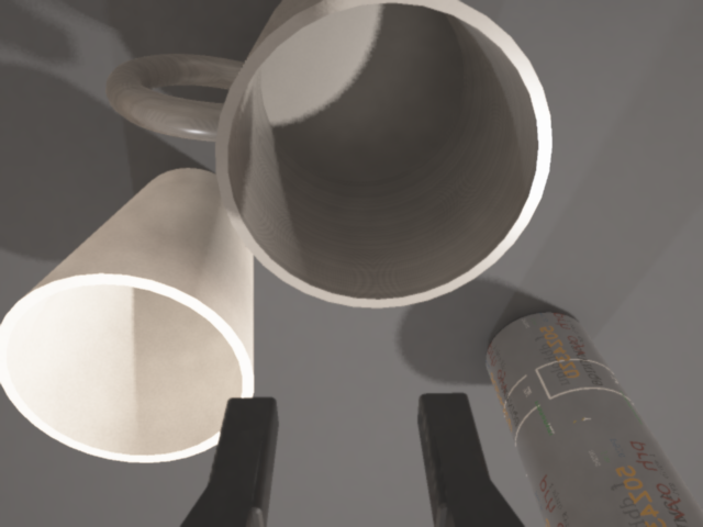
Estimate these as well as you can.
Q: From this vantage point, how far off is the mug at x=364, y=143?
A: Roughly 8.9 inches from the viewpoint.
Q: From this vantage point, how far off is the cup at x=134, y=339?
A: Roughly 8.3 inches from the viewpoint.
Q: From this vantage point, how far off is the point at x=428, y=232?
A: Roughly 7.3 inches from the viewpoint.
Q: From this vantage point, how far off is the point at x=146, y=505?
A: Roughly 13.5 inches from the viewpoint.
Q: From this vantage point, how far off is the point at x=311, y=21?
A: Roughly 4.8 inches from the viewpoint.
